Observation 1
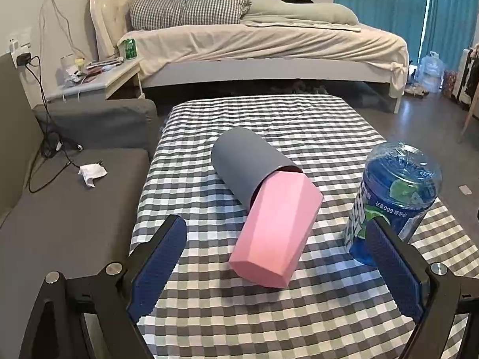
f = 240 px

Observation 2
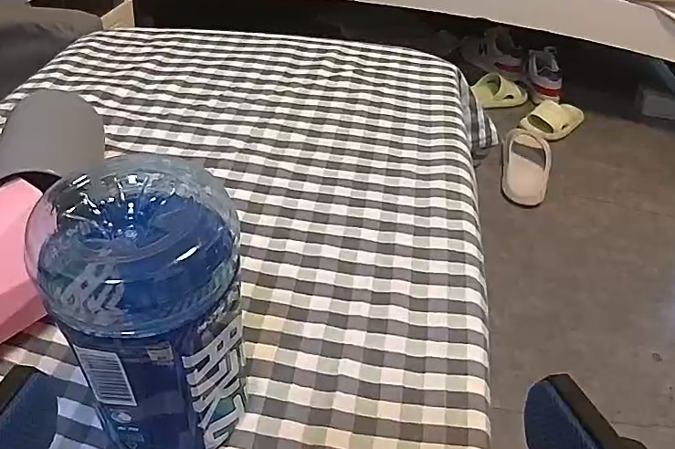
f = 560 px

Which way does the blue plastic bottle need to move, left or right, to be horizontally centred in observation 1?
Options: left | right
left

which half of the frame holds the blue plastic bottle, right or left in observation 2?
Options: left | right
left

